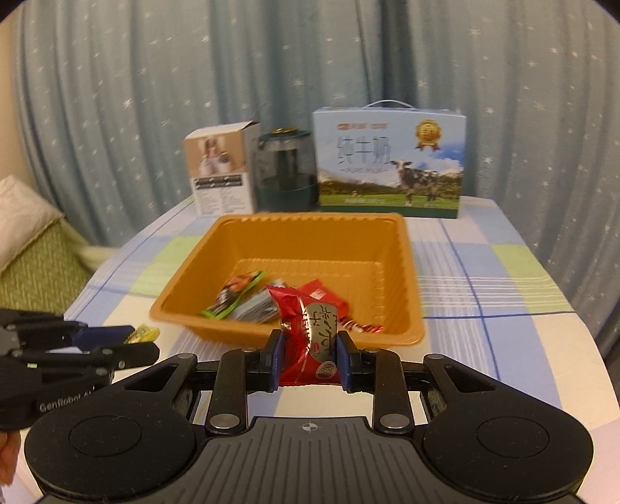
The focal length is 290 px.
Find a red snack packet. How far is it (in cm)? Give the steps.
Pixel: (309, 321)
Edge pixels: (301, 292), (305, 384)
Span in the image = sqrt((305 - 301)^2 + (384 - 292)^2) = 92 px
Actual span: about 4.4 cm
Distance from the camera = focal length * actual span / span in the image = 290 * 4.4 / 92 = 13.9 cm
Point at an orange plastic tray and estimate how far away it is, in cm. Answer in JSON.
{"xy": [360, 254], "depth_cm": 40.0}
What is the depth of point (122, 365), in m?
0.149
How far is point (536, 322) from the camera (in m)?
0.277
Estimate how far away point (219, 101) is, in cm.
65.7
